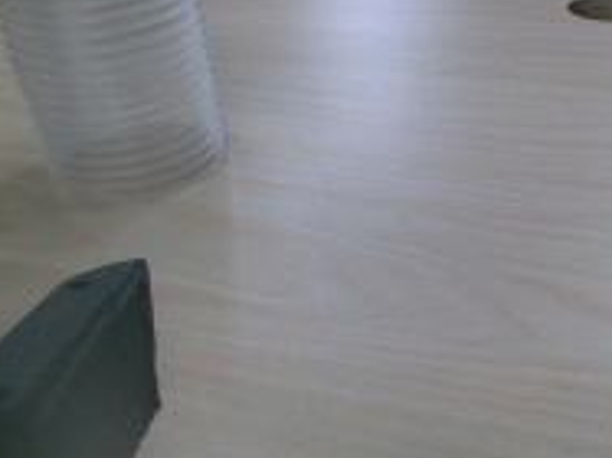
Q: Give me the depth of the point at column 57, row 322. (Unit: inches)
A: 3.2 inches.
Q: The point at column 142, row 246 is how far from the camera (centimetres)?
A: 23.9 centimetres.
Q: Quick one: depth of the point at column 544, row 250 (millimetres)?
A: 212 millimetres.
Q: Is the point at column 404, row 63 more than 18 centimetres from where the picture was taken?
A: Yes.
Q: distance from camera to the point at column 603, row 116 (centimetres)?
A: 28.1 centimetres.
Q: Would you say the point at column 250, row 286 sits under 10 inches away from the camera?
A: Yes.
